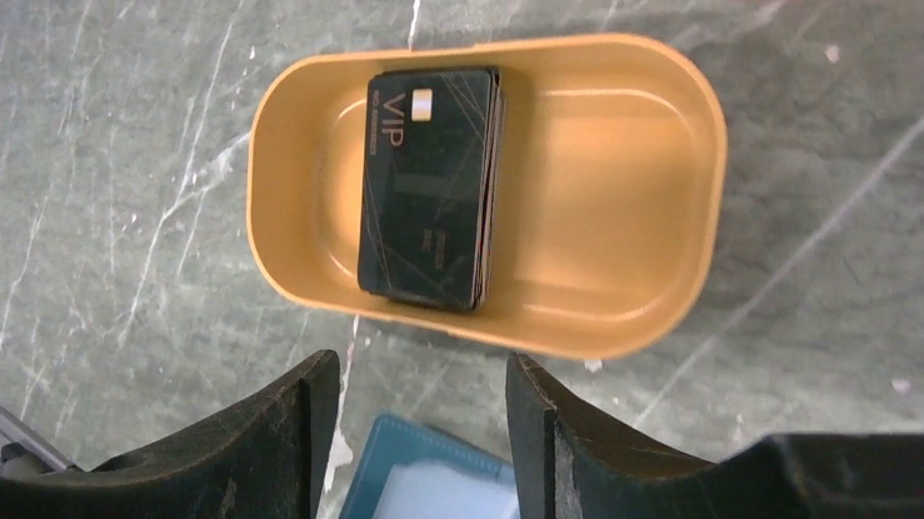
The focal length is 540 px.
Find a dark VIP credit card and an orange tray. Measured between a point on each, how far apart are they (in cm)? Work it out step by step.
Dark VIP credit card: at (434, 109), depth ≈ 20.5 cm
Orange tray: at (614, 131), depth ≈ 20.2 cm
Difference across the image ≈ 6.8 cm
Depth difference = 20.5 − 20.2 = 0.3 cm
Total distance = √(difference across the image² + depth difference²) = √(6.8² + 0.3²) = 6.8 cm
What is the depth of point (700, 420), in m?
0.201
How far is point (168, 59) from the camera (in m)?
0.326
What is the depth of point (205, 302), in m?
0.330
